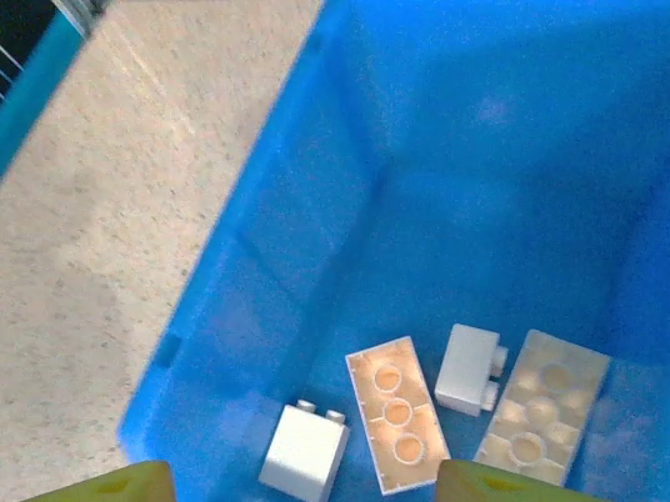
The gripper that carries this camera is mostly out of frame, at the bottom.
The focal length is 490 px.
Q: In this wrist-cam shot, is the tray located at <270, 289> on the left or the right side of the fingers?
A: Left!
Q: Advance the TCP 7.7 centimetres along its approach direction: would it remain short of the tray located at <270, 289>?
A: yes
